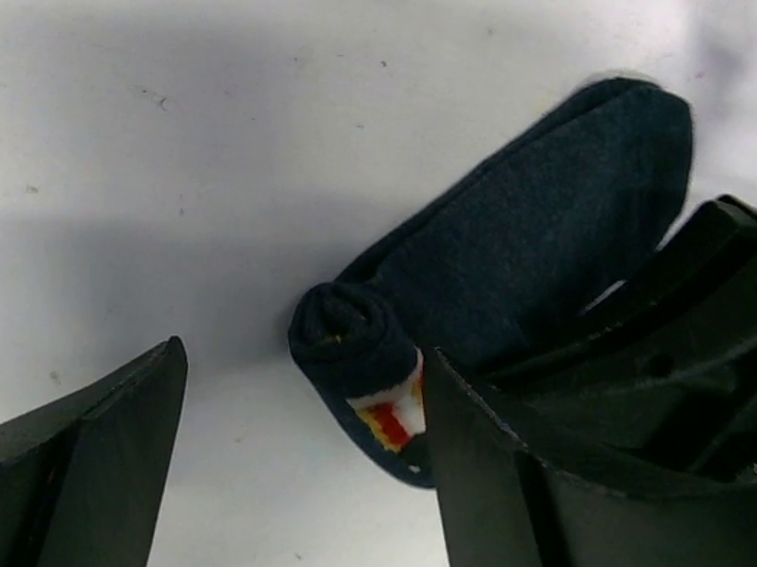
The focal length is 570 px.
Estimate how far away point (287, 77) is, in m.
0.142
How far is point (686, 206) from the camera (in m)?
0.233
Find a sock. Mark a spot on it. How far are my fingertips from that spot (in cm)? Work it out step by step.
Where the fingertips would meet: at (302, 357), depth ≈ 14.9 cm
Sock: at (556, 217), depth ≈ 19.6 cm
Ahead = object depth - fingertip depth = 19.6 - 14.9 = 4.7 cm
Right of the fingertips ≈ 8.6 cm
Down from the fingertips ≈ -4.3 cm
Total distance = sqrt(ahead^2 + right^2 + down^2) = sqrt(4.7^2 + 8.6^2 + (-4.3)^2) = 10.7 cm
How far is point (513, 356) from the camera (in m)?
0.190
